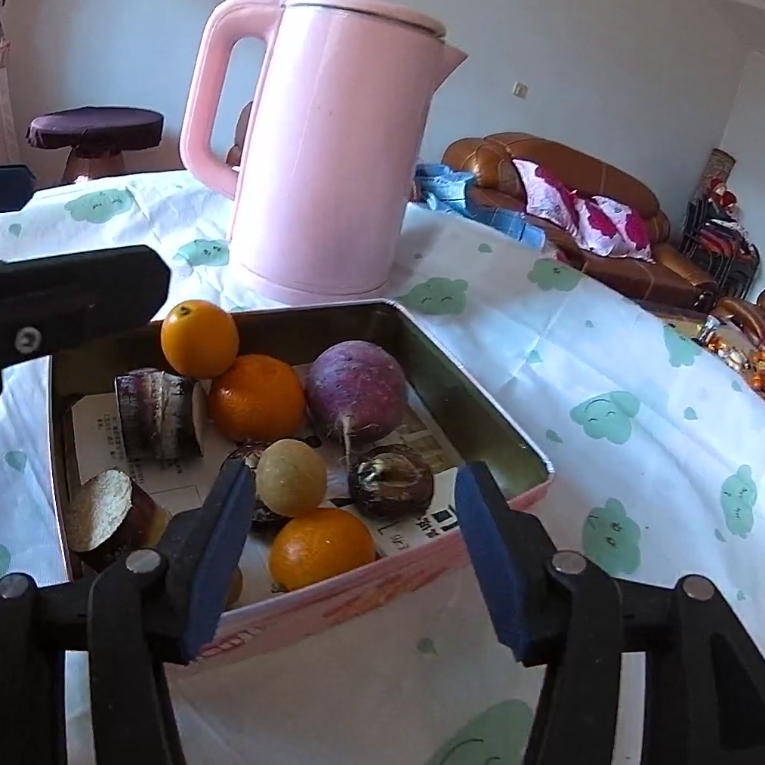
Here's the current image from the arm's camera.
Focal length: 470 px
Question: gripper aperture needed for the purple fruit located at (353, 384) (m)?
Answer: Around 0.048 m.

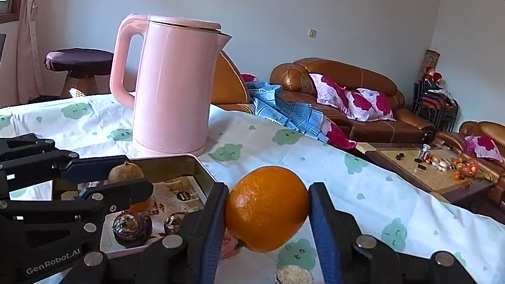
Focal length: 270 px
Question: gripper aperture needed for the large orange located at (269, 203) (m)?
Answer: Around 0.033 m.

